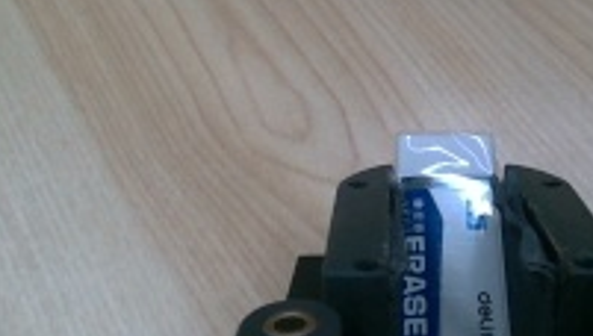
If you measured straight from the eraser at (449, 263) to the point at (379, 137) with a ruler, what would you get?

5 cm.

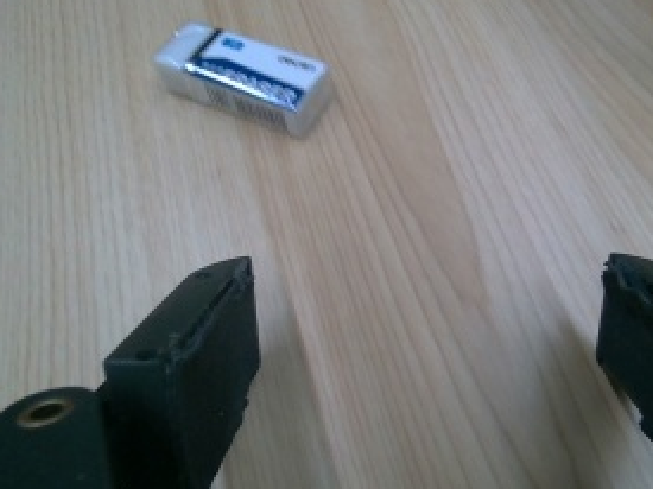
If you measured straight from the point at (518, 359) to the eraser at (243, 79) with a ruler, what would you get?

9 cm.

